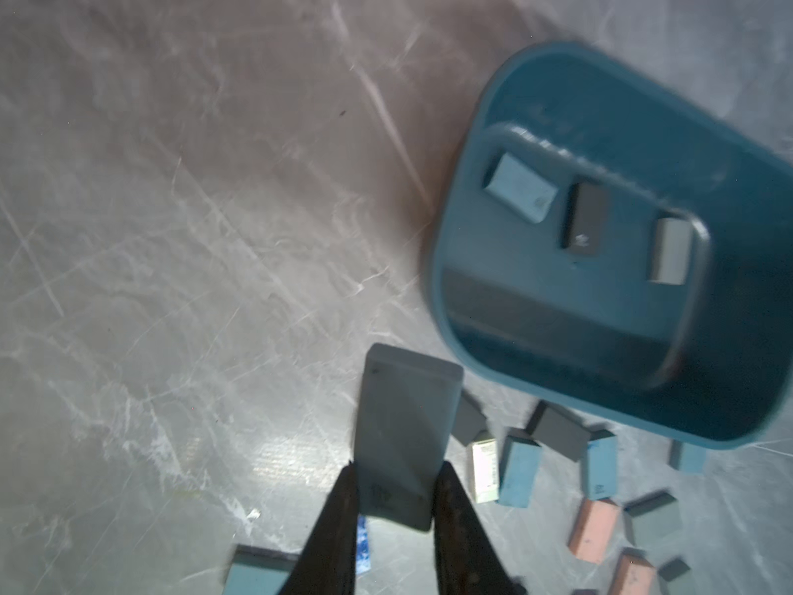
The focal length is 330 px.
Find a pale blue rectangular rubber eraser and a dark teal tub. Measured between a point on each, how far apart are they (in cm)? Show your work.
Pale blue rectangular rubber eraser: pixel (516, 184), depth ~ 22.0 cm
Dark teal tub: pixel (674, 360), depth ~ 26.0 cm
Offset across the image ~ 18.1 cm
Depth offset = 26.0 - 22.0 = 4.0 cm
Distance = sqrt(offset across the image**2 + depth offset**2) = sqrt(18.1**2 + 4.0**2) = 18.5 cm
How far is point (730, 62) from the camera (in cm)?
26.1
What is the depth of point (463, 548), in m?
0.065
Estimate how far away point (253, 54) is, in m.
0.197
